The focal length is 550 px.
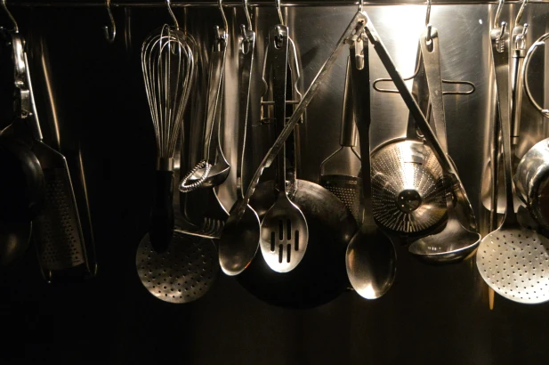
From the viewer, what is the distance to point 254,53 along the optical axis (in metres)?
0.82

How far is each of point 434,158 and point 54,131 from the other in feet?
1.91

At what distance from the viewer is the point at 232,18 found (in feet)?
2.71

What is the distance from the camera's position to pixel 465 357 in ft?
2.75

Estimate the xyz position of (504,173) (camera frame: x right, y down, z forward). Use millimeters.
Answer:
(320, -13, 759)

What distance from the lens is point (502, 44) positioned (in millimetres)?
776

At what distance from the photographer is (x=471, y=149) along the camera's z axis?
819 mm

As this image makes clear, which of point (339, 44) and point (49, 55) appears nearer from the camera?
point (339, 44)

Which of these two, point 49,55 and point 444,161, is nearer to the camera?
point 444,161

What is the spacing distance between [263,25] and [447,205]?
375mm

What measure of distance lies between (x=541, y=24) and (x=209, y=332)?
26.8 inches

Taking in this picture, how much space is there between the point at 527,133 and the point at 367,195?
0.26 metres

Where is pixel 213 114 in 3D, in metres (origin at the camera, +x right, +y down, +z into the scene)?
(-0.09, -0.10, 0.80)

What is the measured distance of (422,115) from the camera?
0.72 meters

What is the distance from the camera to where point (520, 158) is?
792mm

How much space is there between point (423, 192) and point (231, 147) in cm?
28

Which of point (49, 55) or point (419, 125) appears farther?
point (49, 55)

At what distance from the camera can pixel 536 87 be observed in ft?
2.61

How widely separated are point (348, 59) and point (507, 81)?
0.74 feet

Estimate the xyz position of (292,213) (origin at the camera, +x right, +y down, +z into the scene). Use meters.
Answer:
(0.02, 0.04, 0.76)

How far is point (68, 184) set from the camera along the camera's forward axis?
85cm
